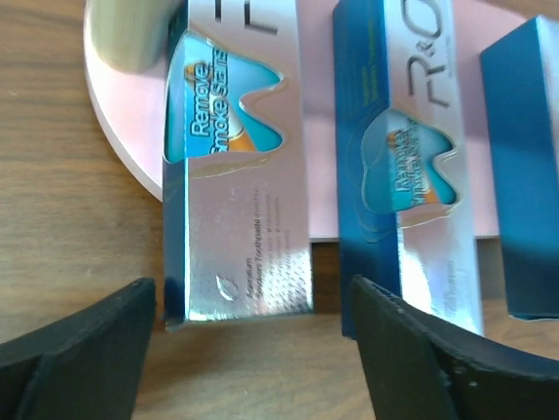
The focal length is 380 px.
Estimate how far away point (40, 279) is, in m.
0.166
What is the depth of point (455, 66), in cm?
19.5
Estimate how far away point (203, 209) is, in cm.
12.9
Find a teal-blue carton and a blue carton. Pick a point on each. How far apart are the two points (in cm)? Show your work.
Teal-blue carton: pixel (404, 185), depth ≈ 16.9 cm
Blue carton: pixel (521, 63), depth ≈ 24.3 cm
Gap in the image plane ≈ 13.7 cm
Depth gap = 24.3 - 16.9 = 7.4 cm
Distance = √(gap in the image plane² + depth gap²) = √(13.7² + 7.4²) = 15.6 cm
